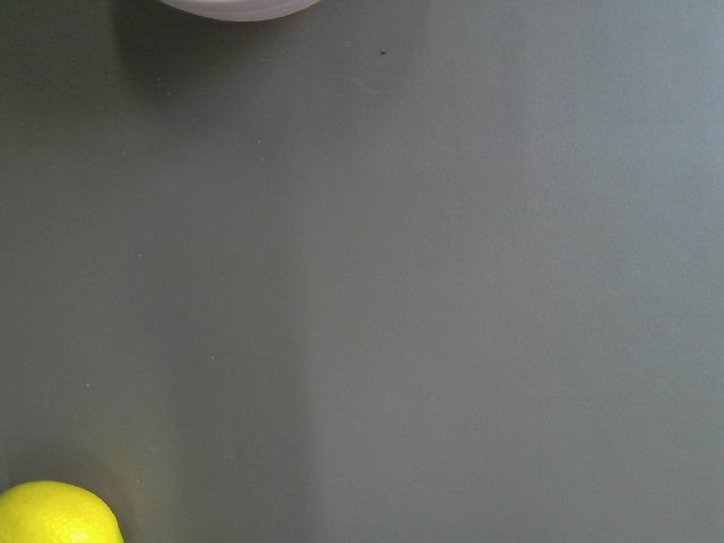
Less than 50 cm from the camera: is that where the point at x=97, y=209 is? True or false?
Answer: true
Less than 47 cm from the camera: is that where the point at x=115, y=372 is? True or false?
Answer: true
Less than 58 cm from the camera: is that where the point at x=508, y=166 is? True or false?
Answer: true
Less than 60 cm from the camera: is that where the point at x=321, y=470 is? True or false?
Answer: true
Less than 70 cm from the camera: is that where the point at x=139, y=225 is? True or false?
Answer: true
